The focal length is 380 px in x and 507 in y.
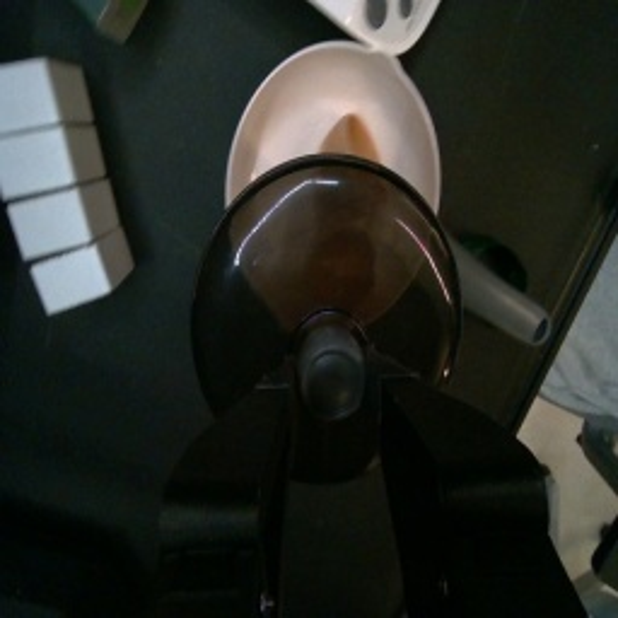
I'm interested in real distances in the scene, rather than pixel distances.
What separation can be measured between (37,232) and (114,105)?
0.221 ft

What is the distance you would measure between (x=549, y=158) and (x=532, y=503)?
8.94 inches

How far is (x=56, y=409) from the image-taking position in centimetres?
25.6

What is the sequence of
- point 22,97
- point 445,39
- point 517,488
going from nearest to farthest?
point 517,488, point 22,97, point 445,39

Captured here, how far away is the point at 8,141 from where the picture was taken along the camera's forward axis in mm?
177

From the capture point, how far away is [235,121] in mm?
218

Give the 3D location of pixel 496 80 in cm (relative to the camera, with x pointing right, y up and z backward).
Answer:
(11.1, 10.4, -22.5)

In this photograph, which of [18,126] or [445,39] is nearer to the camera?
[18,126]

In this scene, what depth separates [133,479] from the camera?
277 millimetres

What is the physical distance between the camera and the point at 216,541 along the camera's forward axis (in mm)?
69

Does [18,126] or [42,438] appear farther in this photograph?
[42,438]

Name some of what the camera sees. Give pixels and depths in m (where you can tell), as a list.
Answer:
- pan [363, 124]: 0.224 m
- pot lid [327, 278]

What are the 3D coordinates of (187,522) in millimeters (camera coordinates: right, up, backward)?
(-23, -29, -69)

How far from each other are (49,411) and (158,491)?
85 millimetres

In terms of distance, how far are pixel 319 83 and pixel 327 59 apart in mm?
10

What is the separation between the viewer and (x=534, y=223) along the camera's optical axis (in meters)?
0.252

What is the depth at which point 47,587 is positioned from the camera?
26.2cm

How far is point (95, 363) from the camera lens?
24.9 cm
